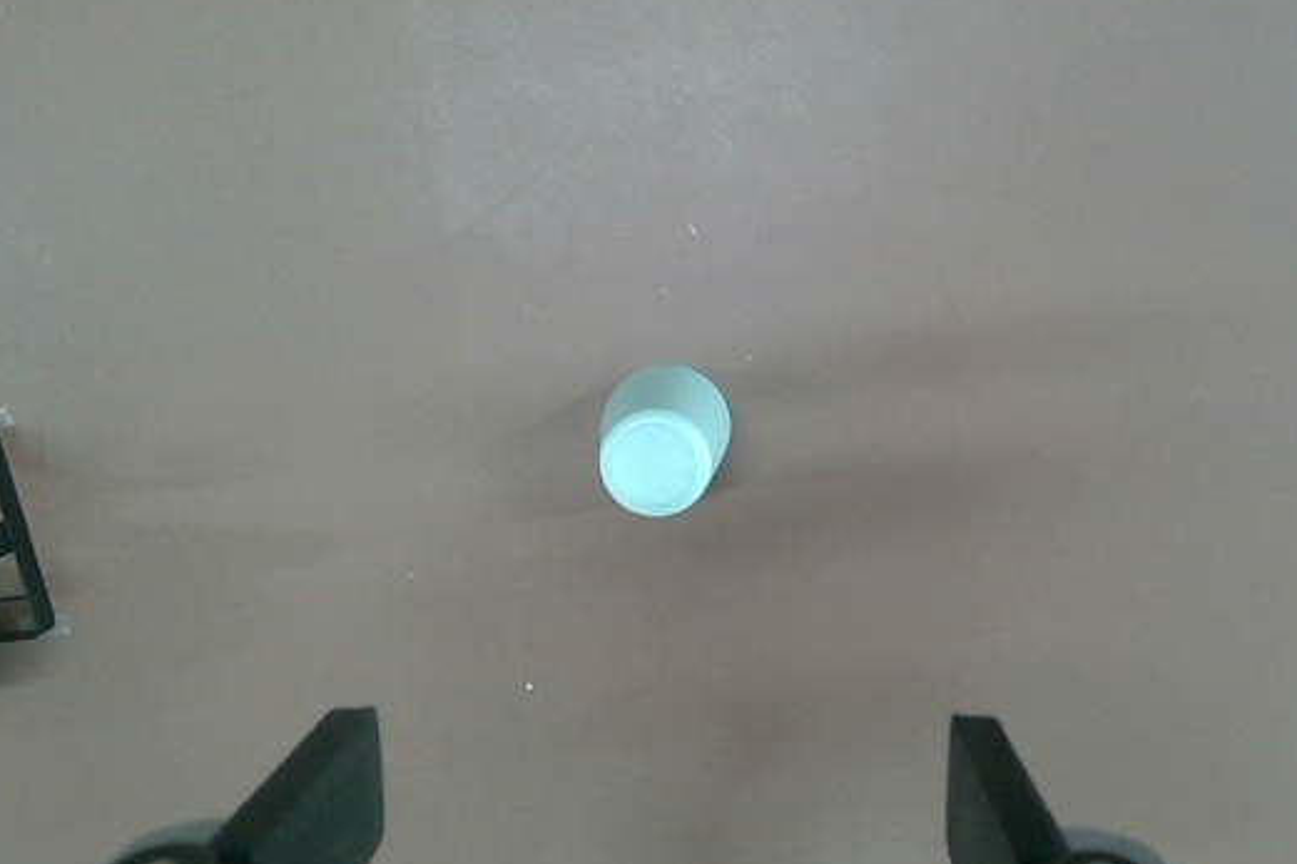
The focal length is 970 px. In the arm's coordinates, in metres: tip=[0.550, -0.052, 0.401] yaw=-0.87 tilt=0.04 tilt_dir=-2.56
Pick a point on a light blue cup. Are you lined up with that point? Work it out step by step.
Light blue cup: at (668, 419)
Spot straight below the gripper: (716, 379)
Gap right in the image ≈ -0.022 m
Gap up in the image ≈ -0.006 m
Image right, in the arm's axes = (cos(yaw), sin(yaw)) = (cos(-0.87), sin(-0.87)) = (0.645, -0.764)
Image up, in the arm's axes = (-sin(yaw), cos(yaw)) = (0.764, 0.645)
Move = gap right × image right + gap up × image up = -0.022 × (0.645, -0.764) + (-0.006) × (0.764, 0.645) = (-0.019, 0.013) m
Target = tip + move = (0.550, -0.052) + (-0.019, 0.013) = (0.531, -0.039) m
Length of the move = √((-0.019)² + 0.013²) = 0.023 m
Lined up (within 0.02 m)? 0.023 ≥ 0.02, so no
